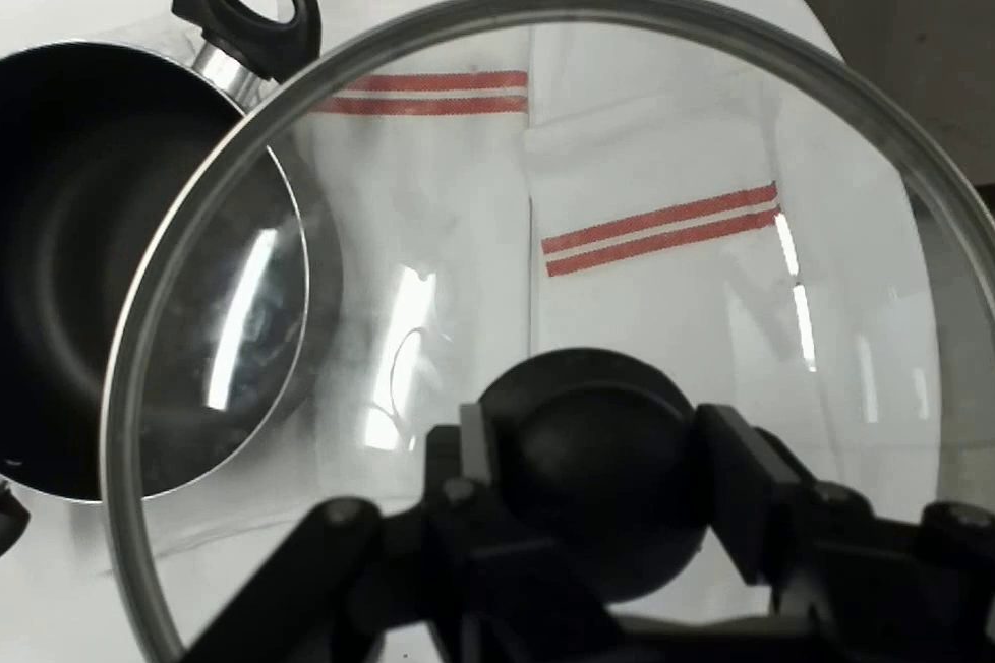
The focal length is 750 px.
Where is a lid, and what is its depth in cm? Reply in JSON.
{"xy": [604, 174], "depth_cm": 45.5}
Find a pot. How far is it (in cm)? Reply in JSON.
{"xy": [58, 151], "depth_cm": 45.8}
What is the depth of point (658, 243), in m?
0.458
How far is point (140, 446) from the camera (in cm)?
20.8
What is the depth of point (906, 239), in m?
0.447
